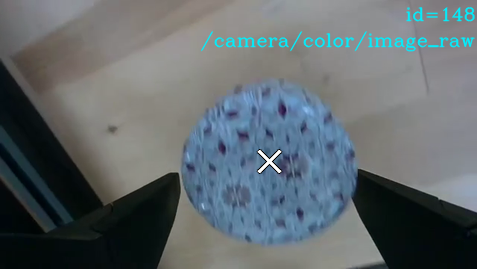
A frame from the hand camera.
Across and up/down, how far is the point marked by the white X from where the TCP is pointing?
Right: 0.0 cm and up: 1.7 cm.
